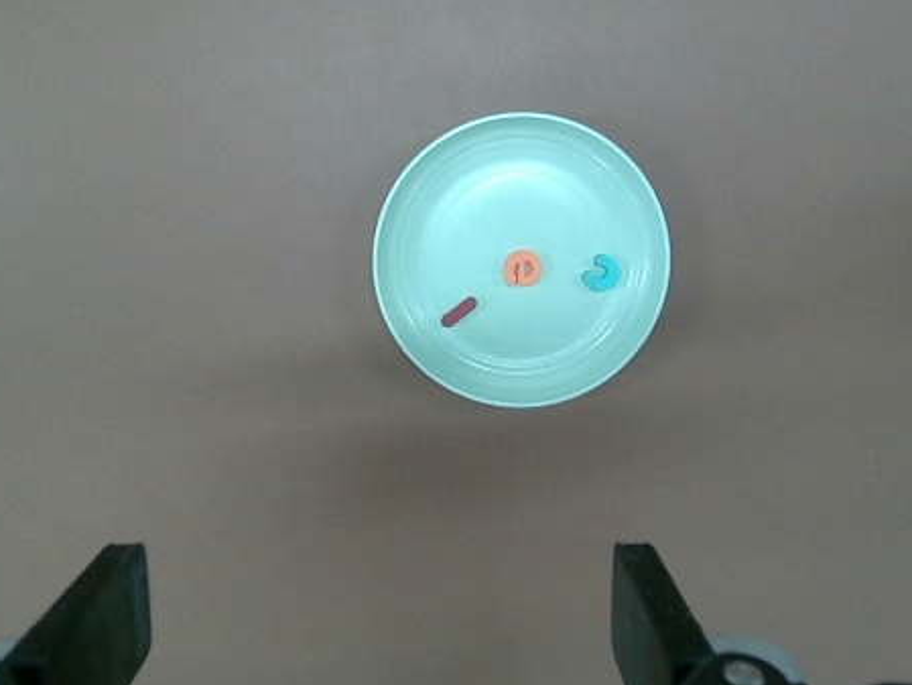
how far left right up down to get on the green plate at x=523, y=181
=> 7.1 centimeters right / 8.4 centimeters up.
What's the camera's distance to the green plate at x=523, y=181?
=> 53.6 centimeters.
